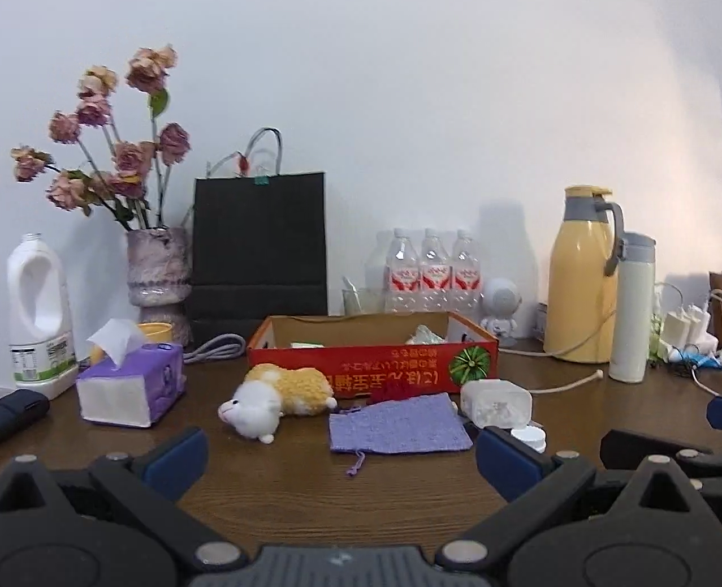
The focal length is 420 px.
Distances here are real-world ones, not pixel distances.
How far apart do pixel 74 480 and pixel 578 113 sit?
1.064 metres

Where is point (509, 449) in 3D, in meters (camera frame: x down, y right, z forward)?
(0.045, 0.044, 0.112)

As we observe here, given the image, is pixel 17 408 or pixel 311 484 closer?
pixel 311 484

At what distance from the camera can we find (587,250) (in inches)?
26.06

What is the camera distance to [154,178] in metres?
0.731

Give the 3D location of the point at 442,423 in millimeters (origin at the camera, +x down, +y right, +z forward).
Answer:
(137, 88, 428)

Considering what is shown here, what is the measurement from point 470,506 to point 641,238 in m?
0.495

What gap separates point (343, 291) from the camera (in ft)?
2.795

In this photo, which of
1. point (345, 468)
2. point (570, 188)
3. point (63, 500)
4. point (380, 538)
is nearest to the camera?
point (63, 500)

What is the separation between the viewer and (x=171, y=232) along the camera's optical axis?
2.414 ft

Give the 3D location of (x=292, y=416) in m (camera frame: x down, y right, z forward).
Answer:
(0.145, -0.080, 0.480)

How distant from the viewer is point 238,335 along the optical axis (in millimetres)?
711

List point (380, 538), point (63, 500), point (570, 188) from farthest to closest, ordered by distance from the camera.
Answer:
point (570, 188) → point (380, 538) → point (63, 500)

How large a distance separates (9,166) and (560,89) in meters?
1.387

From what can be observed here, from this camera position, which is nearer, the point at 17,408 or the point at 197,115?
the point at 17,408

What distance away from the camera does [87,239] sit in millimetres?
835

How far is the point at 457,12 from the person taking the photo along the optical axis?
795 mm

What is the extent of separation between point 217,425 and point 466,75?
0.829m

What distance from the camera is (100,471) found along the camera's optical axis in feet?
0.248

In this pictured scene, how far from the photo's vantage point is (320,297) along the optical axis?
0.752 metres

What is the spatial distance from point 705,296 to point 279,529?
1225 millimetres

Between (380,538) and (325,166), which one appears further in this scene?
(325,166)

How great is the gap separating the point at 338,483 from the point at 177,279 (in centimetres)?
55.9
